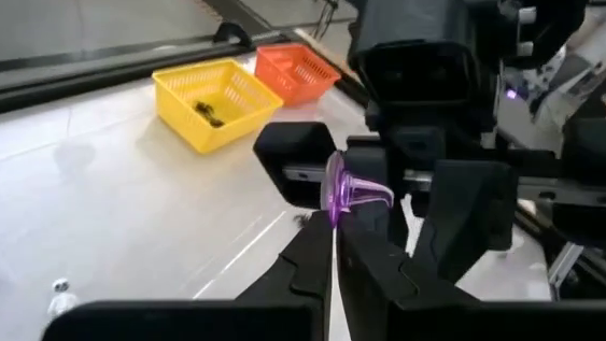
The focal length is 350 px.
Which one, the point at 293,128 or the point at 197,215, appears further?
the point at 197,215

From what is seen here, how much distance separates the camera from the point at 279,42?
79.1cm

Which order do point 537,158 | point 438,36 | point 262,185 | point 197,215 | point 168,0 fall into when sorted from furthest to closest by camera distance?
point 168,0, point 262,185, point 197,215, point 537,158, point 438,36

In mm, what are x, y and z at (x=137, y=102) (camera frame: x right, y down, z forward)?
(-217, -89, 453)

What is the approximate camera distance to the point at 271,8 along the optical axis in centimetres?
349.2

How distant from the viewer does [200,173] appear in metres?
0.421

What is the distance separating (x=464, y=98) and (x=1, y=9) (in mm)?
2345

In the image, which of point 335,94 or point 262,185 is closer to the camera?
point 262,185

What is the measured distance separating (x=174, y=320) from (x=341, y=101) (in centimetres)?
73.9

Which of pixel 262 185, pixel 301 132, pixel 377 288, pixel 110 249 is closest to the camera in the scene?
pixel 377 288

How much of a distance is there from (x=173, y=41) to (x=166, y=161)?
2.096m

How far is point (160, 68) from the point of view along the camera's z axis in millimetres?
518

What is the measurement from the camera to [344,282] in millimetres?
91

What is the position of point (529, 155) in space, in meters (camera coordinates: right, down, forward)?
(0.100, -0.007, 0.153)

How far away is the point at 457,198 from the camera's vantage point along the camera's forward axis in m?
0.141

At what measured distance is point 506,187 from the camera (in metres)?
0.139

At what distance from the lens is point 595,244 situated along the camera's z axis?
15.1 cm

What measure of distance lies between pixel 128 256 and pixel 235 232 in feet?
0.361

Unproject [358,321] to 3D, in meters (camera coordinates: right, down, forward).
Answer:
(0.013, 0.034, 0.079)

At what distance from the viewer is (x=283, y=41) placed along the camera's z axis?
2.630ft

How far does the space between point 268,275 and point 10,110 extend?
0.429 meters

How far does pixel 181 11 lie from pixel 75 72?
2479mm

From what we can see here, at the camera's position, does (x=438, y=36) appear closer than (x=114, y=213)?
Yes
